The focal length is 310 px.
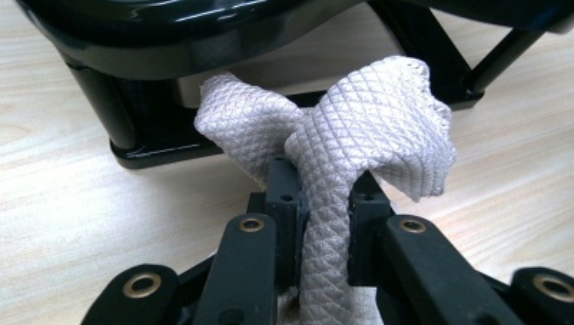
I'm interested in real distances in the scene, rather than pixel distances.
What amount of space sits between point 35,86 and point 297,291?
8.53 inches

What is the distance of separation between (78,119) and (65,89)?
0.086 feet

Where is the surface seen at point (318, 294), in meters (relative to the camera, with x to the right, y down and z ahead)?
(0.008, 0.034, 0.081)

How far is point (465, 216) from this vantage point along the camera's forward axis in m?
0.205

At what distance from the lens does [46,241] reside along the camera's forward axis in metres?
0.159

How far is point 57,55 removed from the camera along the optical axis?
21.1 cm

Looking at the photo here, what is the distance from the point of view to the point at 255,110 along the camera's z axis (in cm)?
10.2

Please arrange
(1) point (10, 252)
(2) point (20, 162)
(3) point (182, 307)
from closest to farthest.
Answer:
(3) point (182, 307), (1) point (10, 252), (2) point (20, 162)

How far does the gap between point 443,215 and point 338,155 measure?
0.500ft

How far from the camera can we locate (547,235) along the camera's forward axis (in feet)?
0.683

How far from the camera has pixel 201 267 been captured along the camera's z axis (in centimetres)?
7.1

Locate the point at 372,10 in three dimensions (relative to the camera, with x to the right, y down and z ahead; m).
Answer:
(0.079, -0.140, 0.286)

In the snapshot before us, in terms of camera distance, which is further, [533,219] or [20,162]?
[533,219]

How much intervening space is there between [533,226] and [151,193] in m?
0.248

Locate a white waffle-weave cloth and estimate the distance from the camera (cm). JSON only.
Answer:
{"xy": [348, 153], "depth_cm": 8.3}

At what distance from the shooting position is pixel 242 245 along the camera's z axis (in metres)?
0.065

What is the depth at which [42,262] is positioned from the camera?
154 mm

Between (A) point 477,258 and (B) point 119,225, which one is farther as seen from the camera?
(A) point 477,258
